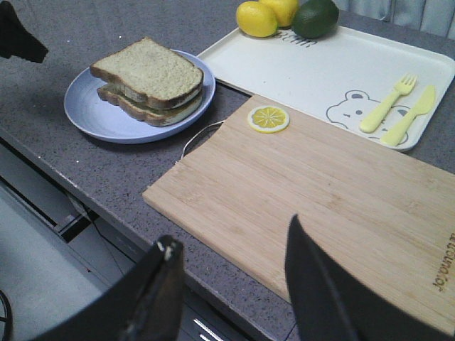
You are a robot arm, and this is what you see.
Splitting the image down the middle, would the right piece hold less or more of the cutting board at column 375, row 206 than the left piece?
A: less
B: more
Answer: B
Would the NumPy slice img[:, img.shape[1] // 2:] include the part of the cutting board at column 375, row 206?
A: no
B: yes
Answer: B
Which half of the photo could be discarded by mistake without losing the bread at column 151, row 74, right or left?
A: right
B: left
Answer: A
